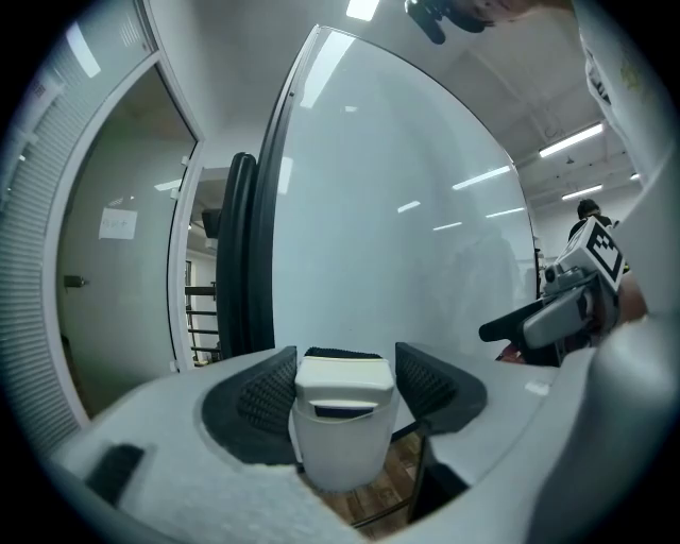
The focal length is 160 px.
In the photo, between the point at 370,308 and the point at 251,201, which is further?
the point at 370,308

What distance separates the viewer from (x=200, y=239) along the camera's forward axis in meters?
2.753

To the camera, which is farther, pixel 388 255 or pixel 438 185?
pixel 438 185

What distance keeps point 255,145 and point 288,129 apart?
1811 millimetres

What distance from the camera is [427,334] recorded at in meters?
0.176

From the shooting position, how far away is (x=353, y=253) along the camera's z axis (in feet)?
0.474

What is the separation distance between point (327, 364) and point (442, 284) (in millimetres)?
183

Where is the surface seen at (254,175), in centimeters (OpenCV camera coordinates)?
(-7.3, -7.8, 11.1)

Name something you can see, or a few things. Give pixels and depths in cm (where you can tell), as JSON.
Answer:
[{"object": "frosted translucent box", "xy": [330, 452]}, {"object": "eraser", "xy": [340, 372], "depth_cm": 6.9}]

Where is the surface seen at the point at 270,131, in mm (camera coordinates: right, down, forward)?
(-70, -136, 119)

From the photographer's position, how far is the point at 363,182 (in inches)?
6.05

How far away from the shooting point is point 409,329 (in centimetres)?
16.5

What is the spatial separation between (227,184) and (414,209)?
0.193 m

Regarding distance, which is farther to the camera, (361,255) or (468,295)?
(468,295)

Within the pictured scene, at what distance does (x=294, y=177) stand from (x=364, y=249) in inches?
3.60

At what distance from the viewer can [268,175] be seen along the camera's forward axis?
117 mm

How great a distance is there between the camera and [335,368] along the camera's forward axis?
7.2cm

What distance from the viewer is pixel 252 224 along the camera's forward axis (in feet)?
0.363
